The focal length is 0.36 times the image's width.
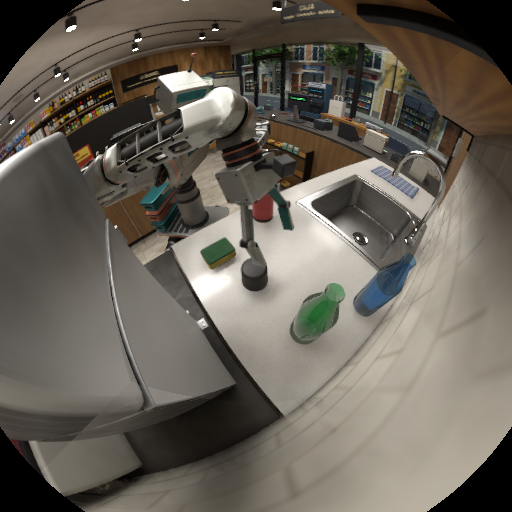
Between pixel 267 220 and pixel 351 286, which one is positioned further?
pixel 267 220

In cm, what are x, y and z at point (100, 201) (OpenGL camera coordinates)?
(-32.9, 11.5, -28.3)

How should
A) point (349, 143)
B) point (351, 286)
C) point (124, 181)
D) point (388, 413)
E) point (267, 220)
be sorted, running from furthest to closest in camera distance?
point (349, 143)
point (267, 220)
point (351, 286)
point (124, 181)
point (388, 413)

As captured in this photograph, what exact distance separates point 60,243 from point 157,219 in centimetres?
114.1

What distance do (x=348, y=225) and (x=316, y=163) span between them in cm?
112.0

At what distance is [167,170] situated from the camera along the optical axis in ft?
1.880

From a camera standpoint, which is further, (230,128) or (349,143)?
(349,143)

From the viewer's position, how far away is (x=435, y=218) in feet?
2.160

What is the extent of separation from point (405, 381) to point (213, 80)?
20.073 ft

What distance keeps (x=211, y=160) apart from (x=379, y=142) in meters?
2.764

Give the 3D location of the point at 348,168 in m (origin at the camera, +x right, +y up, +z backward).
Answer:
(0.564, 0.534, -0.947)

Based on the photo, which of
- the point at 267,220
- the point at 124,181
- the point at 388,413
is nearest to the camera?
the point at 388,413

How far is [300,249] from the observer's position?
584 mm

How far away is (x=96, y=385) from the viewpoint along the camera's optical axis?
0.133ft

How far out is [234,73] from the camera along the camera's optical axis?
3.489 metres

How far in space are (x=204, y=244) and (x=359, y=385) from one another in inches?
22.63

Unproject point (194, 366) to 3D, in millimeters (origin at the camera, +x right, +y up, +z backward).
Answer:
(-74, -133, -188)

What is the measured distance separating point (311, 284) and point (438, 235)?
507 mm

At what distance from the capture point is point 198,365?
0.675ft

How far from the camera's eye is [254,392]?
1.154 ft

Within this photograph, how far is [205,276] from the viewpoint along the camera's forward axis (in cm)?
53.4

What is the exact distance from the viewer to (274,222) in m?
0.661

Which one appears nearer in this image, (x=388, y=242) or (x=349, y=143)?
(x=388, y=242)
